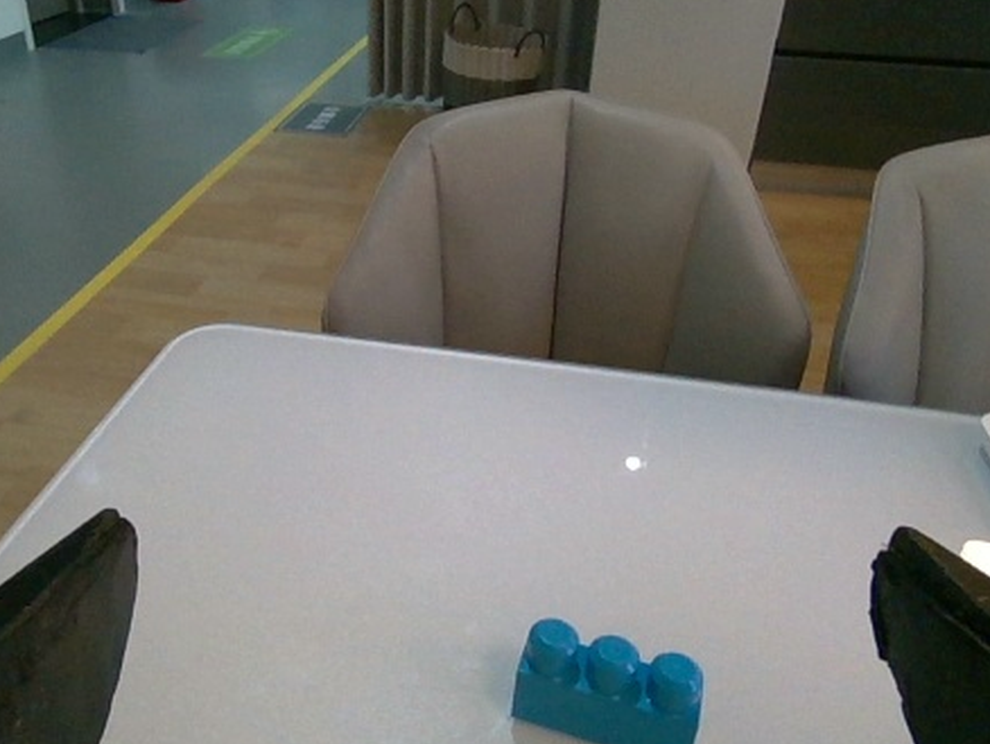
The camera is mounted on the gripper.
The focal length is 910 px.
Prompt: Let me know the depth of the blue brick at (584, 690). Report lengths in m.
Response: 0.457

